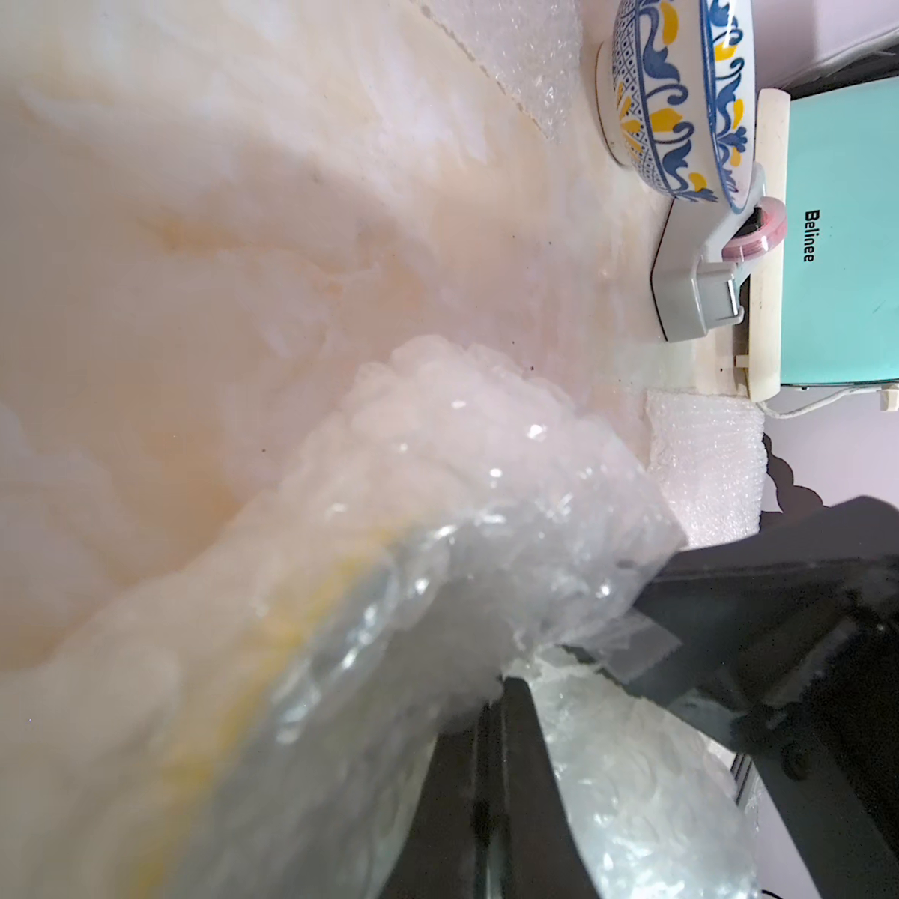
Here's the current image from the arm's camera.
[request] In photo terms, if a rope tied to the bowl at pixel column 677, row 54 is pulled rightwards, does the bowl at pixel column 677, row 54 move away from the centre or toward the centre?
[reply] away from the centre
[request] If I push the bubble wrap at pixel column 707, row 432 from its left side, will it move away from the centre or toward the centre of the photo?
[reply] away from the centre
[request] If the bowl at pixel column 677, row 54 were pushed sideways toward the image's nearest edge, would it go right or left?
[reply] right
